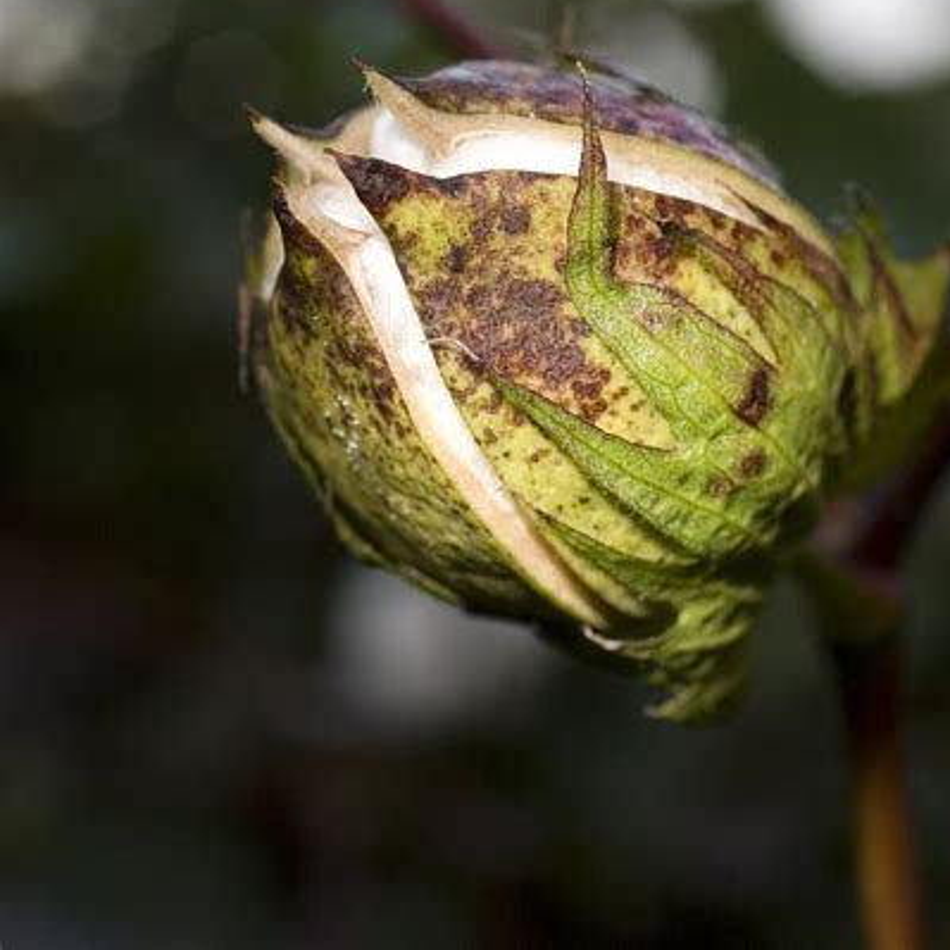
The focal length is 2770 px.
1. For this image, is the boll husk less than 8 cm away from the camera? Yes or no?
no
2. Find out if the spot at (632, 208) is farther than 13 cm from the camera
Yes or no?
yes
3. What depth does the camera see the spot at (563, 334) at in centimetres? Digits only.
17.2
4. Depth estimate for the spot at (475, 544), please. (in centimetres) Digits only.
17.6
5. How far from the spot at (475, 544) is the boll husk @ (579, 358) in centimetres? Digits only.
1.4
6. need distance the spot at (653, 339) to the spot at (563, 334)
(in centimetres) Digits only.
0.6
